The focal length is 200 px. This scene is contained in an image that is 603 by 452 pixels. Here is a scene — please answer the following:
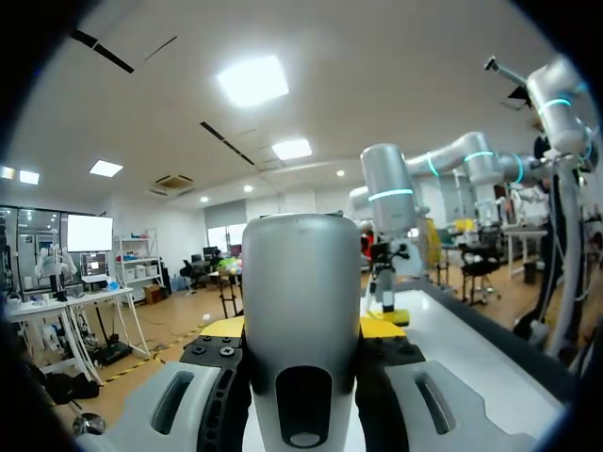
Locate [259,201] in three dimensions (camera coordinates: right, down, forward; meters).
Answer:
(-1.243, -0.826, 5.183)

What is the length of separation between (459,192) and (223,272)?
506.4cm

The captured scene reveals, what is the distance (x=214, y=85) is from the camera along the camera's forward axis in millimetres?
1426

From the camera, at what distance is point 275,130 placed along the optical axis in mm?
2603

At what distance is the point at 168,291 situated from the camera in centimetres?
376.9

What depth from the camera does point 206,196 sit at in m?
4.67

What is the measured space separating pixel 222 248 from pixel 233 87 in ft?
14.77

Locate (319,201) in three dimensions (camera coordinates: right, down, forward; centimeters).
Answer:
(34.1, -77.8, 497.2)

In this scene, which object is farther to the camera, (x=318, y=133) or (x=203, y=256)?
(x=203, y=256)

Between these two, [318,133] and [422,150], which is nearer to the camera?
[318,133]

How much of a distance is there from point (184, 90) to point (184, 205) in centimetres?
423.5

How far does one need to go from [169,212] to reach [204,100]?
396.9 cm

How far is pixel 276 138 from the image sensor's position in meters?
2.85

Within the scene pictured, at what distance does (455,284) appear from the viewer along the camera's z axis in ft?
7.74

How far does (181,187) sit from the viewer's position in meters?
3.92

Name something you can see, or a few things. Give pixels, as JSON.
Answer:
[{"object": "probe", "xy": [301, 310]}]

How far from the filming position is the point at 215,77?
1.32 metres

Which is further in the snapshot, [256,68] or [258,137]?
[258,137]
